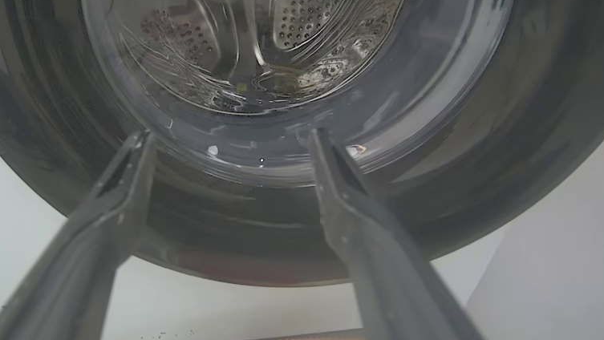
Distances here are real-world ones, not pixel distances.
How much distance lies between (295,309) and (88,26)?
0.418 meters

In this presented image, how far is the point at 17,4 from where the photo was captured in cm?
22.6

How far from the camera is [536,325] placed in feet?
2.272

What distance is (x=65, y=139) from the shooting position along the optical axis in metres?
0.287

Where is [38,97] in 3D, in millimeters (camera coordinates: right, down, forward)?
(-196, -52, 263)

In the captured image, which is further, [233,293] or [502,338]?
[502,338]

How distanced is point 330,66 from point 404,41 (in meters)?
0.072

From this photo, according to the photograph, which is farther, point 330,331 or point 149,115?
point 330,331

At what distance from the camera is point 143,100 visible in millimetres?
328

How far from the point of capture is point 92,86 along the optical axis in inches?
11.28

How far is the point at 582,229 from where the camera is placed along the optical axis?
2.901 feet

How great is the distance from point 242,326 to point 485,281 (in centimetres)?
44.1

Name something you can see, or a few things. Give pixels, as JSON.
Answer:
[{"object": "door", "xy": [571, 80]}]

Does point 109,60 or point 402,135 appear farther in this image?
point 402,135

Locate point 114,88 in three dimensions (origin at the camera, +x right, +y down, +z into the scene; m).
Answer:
(-0.155, -0.066, 0.303)

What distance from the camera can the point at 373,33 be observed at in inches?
15.03

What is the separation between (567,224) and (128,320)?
0.857 meters

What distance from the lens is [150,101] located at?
1.092ft
